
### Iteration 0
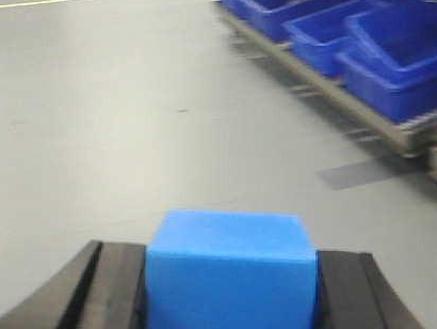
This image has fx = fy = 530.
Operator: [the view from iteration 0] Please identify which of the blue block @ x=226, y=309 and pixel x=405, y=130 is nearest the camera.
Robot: The blue block @ x=226, y=309
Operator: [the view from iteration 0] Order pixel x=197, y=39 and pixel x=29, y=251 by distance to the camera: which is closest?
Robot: Pixel x=29, y=251

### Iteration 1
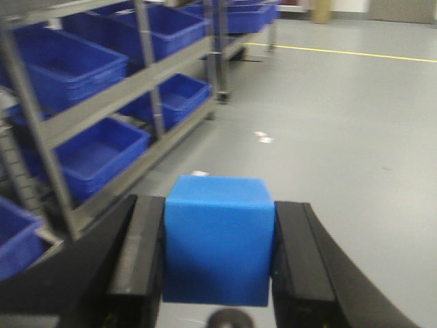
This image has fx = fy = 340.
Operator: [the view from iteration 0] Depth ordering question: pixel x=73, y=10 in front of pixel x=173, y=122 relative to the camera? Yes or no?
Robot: No
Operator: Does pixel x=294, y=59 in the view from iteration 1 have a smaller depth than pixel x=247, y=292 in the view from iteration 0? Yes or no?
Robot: No
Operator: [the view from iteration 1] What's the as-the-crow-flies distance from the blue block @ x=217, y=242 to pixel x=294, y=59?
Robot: 3.41 meters
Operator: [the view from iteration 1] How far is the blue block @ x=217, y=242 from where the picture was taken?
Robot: 0.10 meters
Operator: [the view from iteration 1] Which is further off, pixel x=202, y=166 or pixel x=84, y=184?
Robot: Pixel x=202, y=166
